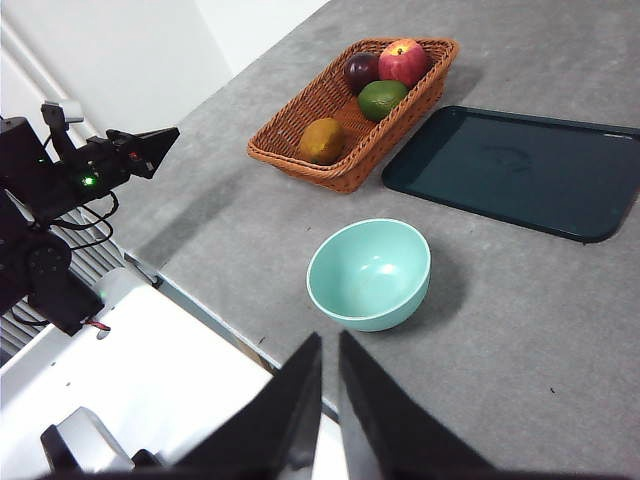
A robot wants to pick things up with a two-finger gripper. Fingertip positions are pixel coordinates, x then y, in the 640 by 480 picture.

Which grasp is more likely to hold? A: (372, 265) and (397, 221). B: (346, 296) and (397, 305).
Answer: A

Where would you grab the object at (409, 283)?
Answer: [[384, 276], [452, 281]]

